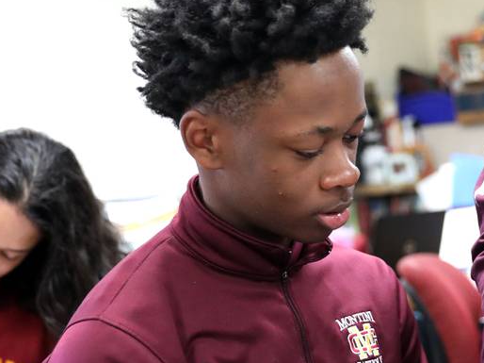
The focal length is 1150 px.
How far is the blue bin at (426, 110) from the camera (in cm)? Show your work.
Edge pixels: (398, 111), (455, 105)
True span ~ 34.1 cm
Span in pixels = sqrt((455 - 398)**2 + (111 - 105)**2) = 57 px
Distance = focal length * true span / span in pixels = 1150 * 34.1 / 57 = 688.0 cm
